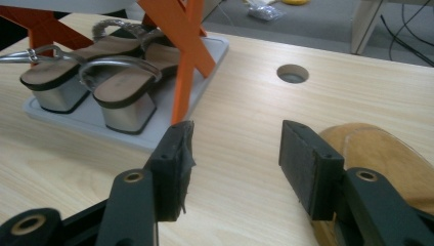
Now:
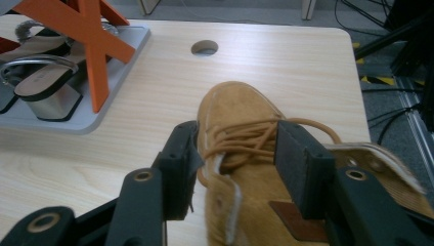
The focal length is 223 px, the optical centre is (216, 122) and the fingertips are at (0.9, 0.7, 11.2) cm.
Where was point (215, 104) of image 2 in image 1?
[353, 152]
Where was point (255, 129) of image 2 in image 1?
out of view
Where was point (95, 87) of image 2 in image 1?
[179, 100]
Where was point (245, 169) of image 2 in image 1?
out of view
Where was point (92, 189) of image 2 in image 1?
[165, 230]
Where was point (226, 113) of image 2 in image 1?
[379, 170]
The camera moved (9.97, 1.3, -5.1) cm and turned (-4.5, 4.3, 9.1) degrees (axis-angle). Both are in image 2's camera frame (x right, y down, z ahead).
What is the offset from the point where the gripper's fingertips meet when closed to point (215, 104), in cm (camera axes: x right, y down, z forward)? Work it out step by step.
Match in image 1: (353, 152)
Lens distortion: small
Without the rotation = (353, 152) rotated by (4.5, -4.3, -9.1) degrees = (332, 114)
Shift in x = 332 - 215 = 117 px
Pixels from centre = 332 - 216 = 116 px
Depth = (focal length · move right - pixels from centre · move ahead) / shift = (223 · 9.97 - 116 · (-5.1)) / 117 = (2223.31 - (-591.6)) / 117 = 2814.91 / 117 = 24.1 cm
Right of the camera = (x - centre x) · depth / focal length = (215 - 216) · 24.1 / 223 = -0.1 cm
Down from the camera = (y - centre y) · depth / focal length = (104 - 122) · 24.1 / 223 = -1.9 cm
From the fingertips = (right, down, depth) - fingertips = (-0.1, -1.9, 24.1) - (0.9, 0.7, 11.2) = (-1.0, -2.6, 12.9) cm
Between the fingers? no
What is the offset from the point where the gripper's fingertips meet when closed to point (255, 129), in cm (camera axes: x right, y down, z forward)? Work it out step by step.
Match in image 1: out of view, so can't triangulate
Depth ≈ 18.9 cm
Right of the camera = (x - centre x) · depth / focal length = (255 - 216) · 18.9 / 223 = 3.3 cm
Down from the camera = (y - centre y) · depth / focal length = (129 - 122) · 18.9 / 223 = 0.6 cm
From the fingertips = (right, down, depth) - fingertips = (3.3, 0.6, 18.9) - (0.9, 0.7, 11.2) = (2.4, -0.1, 7.7) cm
Between the fingers? no
